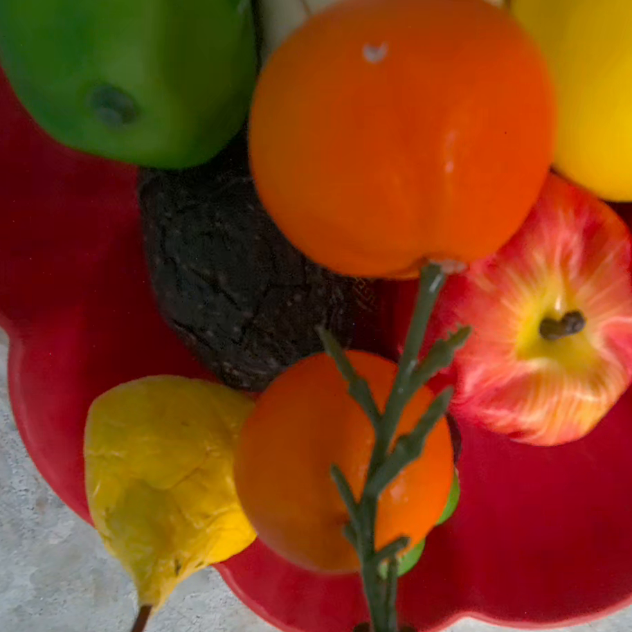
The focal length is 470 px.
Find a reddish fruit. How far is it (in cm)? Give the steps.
Pixel: (554, 304)
Endpoints: (462, 416), (631, 238)
Size in pixels = sqrt((631 - 462)^2 + (416 - 238)^2) = 245 px
True size ≈ 5.4 cm
Distance = focal length * true size / size in pixels = 470 * 5.4 / 245 = 10.4 cm
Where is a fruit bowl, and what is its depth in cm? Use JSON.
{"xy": [577, 520], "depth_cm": 16.6}
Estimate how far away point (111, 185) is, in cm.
13.8
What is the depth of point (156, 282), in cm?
12.0
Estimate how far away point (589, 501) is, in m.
0.166
